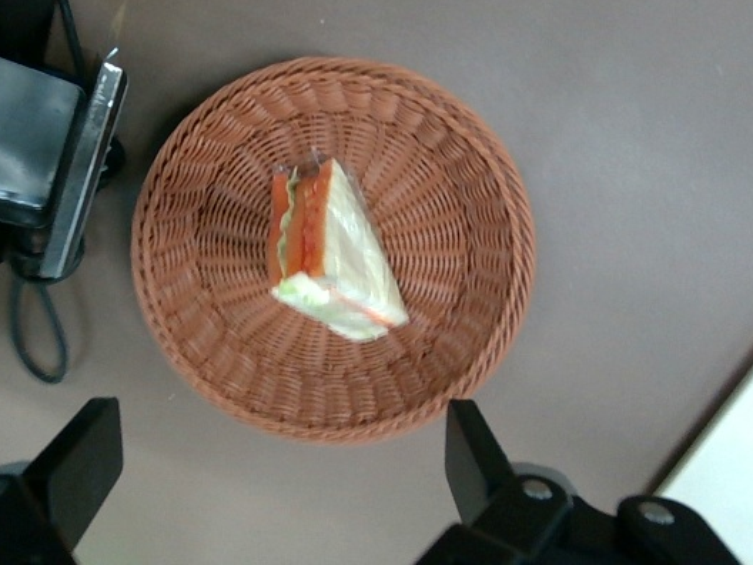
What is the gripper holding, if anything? Nothing, it's empty.
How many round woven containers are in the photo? There is one round woven container.
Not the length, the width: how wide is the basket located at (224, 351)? Looks like 289 mm.
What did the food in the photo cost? Can't tell from the photo.
